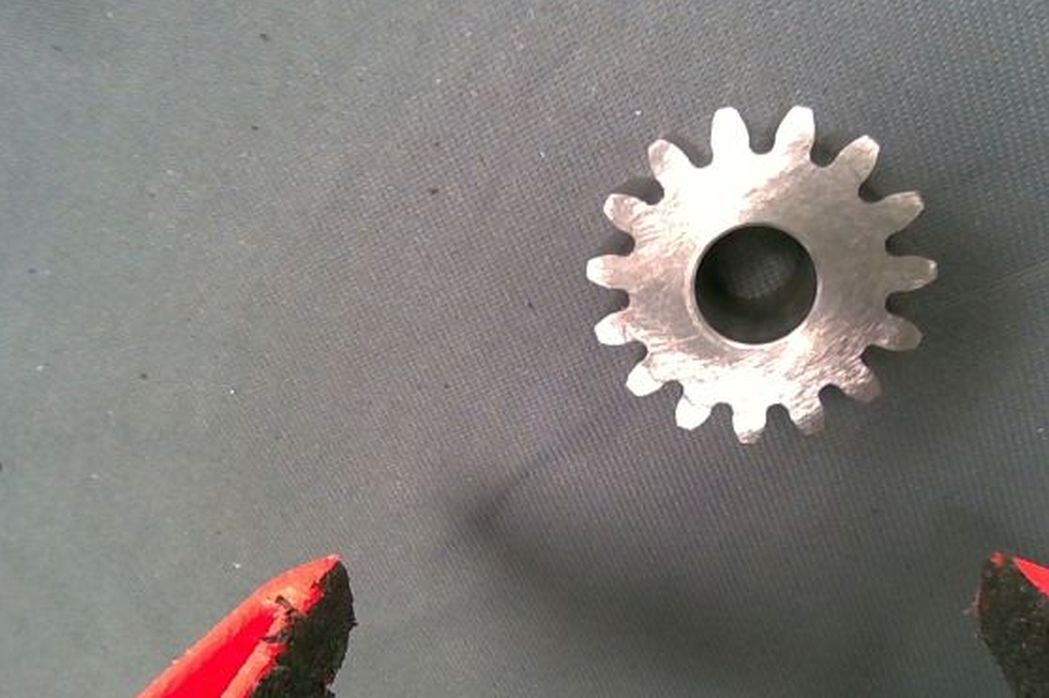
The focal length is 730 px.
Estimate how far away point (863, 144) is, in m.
0.083
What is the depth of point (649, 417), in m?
0.120
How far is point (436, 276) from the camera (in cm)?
11.7
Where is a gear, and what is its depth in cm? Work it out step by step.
Location: (797, 197)
Endpoints: (674, 379), (871, 140)
Span in pixels = sqrt((871 - 674)^2 + (379 - 140)^2) = 310 px
Actual span ≈ 3.7 cm
Distance from the camera = focal length * actual span / span in pixels = 730 * 3.7 / 310 = 8.7 cm
